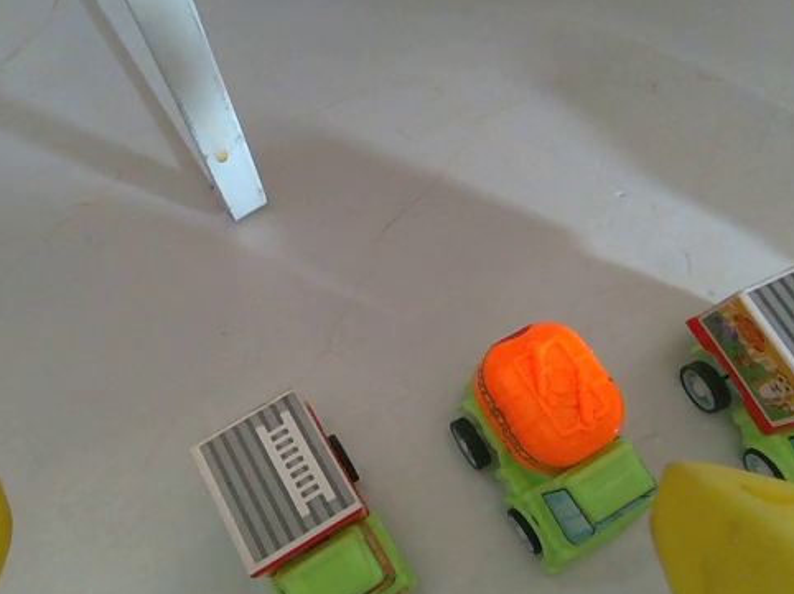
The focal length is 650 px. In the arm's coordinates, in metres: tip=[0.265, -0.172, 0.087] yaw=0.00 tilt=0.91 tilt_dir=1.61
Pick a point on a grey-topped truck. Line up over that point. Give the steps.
Grey-topped truck: pixel (302, 515)
Spot straight below the gripper: (339, 518)
Gap right in the picture ≈ -0.007 m
Gap up in the picture ≈ 0.001 m
Picture right, in the arm's axes = (cos(yaw), sin(yaw)) = (cos(0.00), sin(0.00)) = (1.000, 0.000)
Picture up, in the arm's axes = (-sin(yaw), cos(yaw)) = (0.000, 1.000)
Move = gap right · picture right + gap up · picture up = -0.007 · (1.000, 0.000) + 0.001 · (0.000, 1.000) = (-0.007, 0.001) m
Target = tip + move = (0.265, -0.172) + (-0.007, 0.001) = (0.258, -0.171) m
Distance to move = √((-0.007)² + 0.001²) = 0.007 m
Already lined up (within 0.02 m)? 0.007 < 0.02, so yes
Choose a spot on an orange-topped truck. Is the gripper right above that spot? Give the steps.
Orange-topped truck: pixel (552, 415)
Spot straight below the gripper: (339, 518)
Gap right in the picture ≈ 0.044 m
Gap up in the picture ≈ 0.019 m
Picture right, in the arm's axes = (cos(yaw), sin(yaw)) = (cos(0.00), sin(0.00)) = (1.000, 0.000)
Picture up, in the arm's axes = (-sin(yaw), cos(yaw)) = (0.000, 1.000)
Move = gap right · picture right + gap up · picture up = 0.044 · (1.000, 0.000) + 0.019 · (0.000, 1.000) = (0.044, 0.019) m
Target = tip + move = (0.265, -0.172) + (0.044, 0.019) = (0.309, -0.153) m
Distance to move = √(0.044² + 0.019²) = 0.048 m
Lined up (within 0.02 m)? 0.048 ≥ 0.02, so no
